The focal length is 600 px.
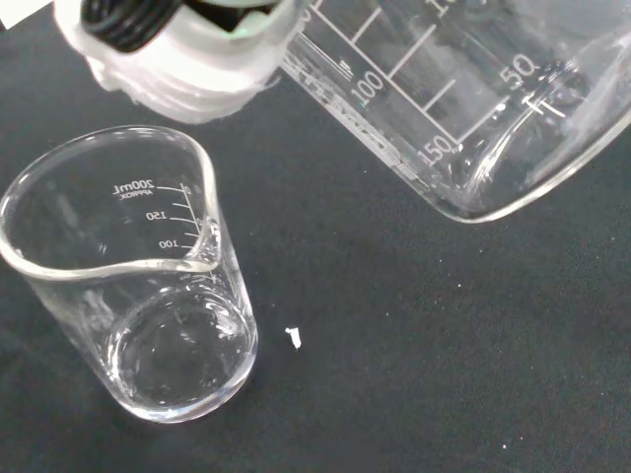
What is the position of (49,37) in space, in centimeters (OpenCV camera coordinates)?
(-20.3, -15.1, 45.9)

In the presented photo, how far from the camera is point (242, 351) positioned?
0.817 feet

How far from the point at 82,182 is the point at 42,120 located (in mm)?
196

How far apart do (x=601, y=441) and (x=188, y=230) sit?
17.8 centimetres

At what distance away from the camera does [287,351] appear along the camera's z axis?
0.851 ft

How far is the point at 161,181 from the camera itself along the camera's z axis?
230 millimetres

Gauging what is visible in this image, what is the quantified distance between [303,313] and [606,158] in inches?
7.29

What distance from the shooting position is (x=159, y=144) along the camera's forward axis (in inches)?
8.43

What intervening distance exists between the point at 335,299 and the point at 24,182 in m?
0.14

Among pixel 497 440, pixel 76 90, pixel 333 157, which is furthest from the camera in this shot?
pixel 76 90

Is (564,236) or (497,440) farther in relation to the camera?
(564,236)

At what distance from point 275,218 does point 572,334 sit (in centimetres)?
15.1

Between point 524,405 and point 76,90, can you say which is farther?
point 76,90

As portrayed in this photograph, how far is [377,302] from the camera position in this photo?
0.27 m

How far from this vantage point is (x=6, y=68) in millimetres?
433

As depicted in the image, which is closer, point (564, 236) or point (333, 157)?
point (564, 236)

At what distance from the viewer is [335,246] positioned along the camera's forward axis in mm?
297

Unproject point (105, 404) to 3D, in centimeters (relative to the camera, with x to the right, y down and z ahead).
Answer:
(-8.8, 6.9, 24.9)

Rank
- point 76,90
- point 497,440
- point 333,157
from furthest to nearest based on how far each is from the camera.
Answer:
point 76,90 > point 333,157 > point 497,440

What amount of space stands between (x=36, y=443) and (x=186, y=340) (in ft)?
0.23

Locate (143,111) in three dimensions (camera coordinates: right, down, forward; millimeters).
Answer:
(-112, -80, 387)

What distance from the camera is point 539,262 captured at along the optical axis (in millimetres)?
281

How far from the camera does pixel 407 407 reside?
238 millimetres
